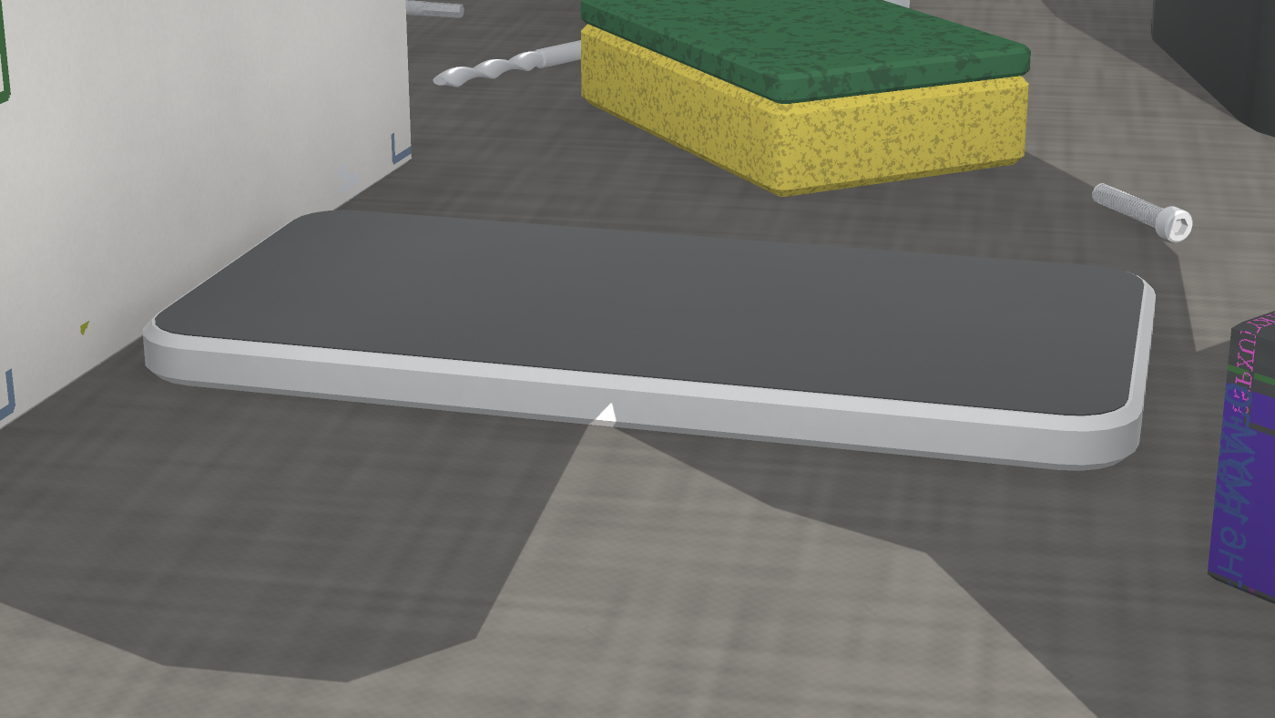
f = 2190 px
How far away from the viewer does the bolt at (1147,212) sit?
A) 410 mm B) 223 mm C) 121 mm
A) 410 mm
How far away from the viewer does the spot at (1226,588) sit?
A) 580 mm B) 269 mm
B) 269 mm
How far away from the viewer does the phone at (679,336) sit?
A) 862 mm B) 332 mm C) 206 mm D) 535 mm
B) 332 mm
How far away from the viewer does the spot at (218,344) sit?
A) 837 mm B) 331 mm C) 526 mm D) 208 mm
B) 331 mm
